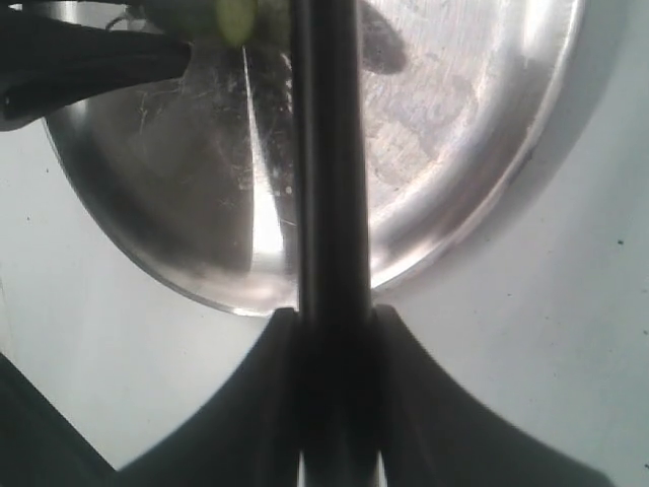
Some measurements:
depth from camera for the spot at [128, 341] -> 11 in
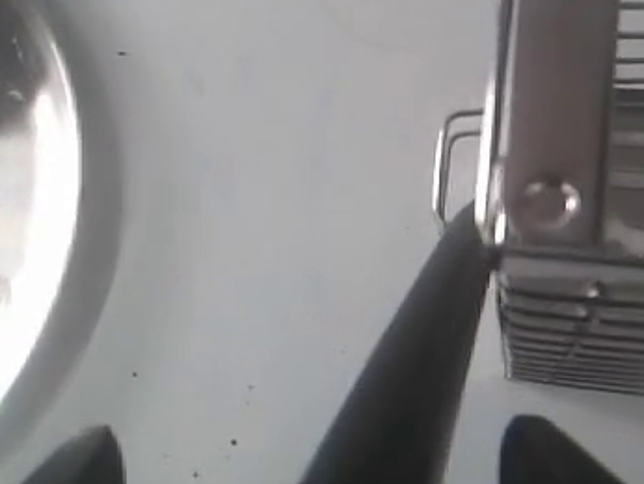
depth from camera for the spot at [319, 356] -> 12 in
